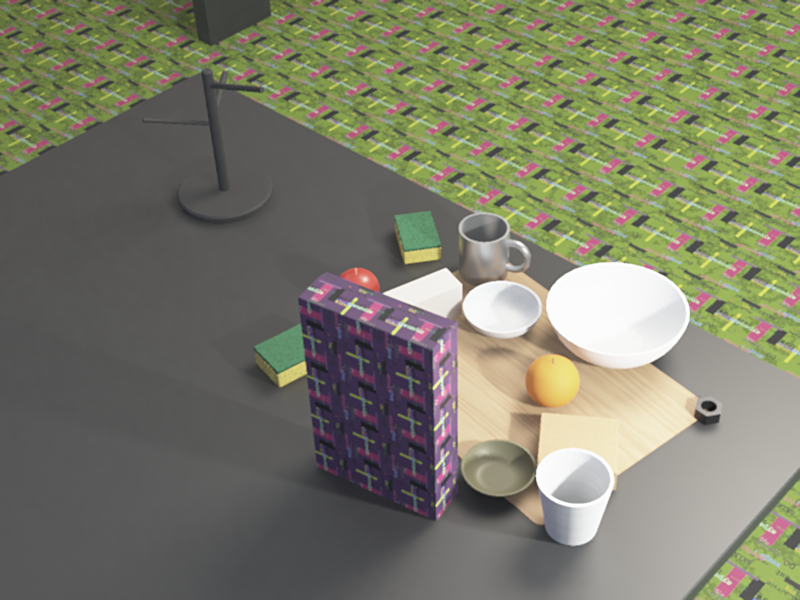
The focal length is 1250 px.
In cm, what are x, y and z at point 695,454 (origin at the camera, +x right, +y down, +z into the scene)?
(36.7, 19.2, 155.8)

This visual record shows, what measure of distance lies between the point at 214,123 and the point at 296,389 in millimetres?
477

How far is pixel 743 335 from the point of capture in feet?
10.03

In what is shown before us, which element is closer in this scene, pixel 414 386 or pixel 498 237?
pixel 414 386

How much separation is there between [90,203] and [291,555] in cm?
79.4

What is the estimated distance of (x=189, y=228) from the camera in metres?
1.94

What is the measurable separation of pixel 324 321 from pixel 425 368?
130mm

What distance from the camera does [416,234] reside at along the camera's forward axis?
1.87m

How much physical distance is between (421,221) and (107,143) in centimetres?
59.9

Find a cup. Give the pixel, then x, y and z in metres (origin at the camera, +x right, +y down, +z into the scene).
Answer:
(576,487), at (0.209, 0.222, 1.481)

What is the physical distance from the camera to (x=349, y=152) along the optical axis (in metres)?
2.09

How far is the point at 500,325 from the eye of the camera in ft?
5.71

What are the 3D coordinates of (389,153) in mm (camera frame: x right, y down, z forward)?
(-31, -432, 3699)

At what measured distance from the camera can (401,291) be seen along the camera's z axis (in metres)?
1.72

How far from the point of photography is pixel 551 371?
1.59 metres

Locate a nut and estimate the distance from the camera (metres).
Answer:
(710,406), 1.607 metres

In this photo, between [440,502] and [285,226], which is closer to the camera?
[440,502]

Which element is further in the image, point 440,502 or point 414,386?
point 440,502

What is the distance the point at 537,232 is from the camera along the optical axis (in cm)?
339.1
